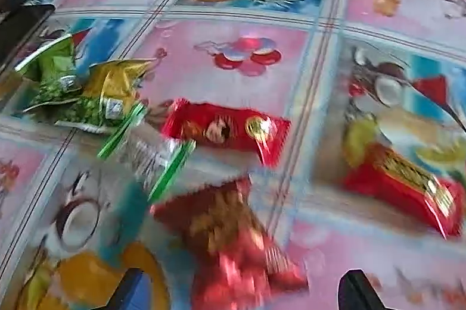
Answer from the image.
Find a red biscuit wrapper. Give the pixel, then the depth in cm. Not visible? Then just say "NOT_FOUND".
[226, 129], 19.9 cm
Point to any green snack packets. Not visible? Then just say "NOT_FOUND".
[88, 91]
Is there a crinkled red snack packet in this image?
Yes
